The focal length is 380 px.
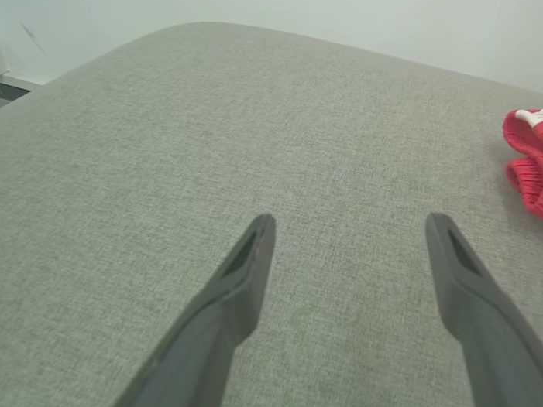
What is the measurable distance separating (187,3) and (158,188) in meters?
0.546

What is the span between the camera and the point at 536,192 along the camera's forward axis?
188 mm

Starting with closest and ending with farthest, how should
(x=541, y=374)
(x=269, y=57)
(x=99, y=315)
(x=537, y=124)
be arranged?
(x=541, y=374), (x=99, y=315), (x=537, y=124), (x=269, y=57)

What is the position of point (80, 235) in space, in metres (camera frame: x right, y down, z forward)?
(-0.095, 0.017, 0.209)

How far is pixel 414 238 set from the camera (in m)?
0.192

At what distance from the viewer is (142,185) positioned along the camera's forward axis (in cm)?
23.2

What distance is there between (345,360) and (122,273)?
4.40 inches

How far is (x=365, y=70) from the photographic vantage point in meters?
0.345

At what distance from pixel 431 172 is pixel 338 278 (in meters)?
0.103

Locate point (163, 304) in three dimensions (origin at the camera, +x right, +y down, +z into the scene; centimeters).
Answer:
(-4.8, 4.6, 17.9)

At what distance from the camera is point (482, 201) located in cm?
20.8

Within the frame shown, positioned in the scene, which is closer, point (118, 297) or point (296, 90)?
point (118, 297)

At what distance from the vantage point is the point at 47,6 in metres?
0.774

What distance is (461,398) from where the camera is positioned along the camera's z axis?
0.139 metres

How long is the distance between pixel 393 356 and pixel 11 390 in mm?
153

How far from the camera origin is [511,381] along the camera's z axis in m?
0.056

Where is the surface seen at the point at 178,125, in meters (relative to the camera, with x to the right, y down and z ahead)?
(-0.062, -0.053, 0.275)

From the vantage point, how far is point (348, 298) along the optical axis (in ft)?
0.568

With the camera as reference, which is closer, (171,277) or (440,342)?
(440,342)

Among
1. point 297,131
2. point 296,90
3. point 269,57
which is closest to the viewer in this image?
point 297,131

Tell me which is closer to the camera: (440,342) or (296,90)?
(440,342)

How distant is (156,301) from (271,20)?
56.1 centimetres

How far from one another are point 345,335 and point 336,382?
0.021 meters
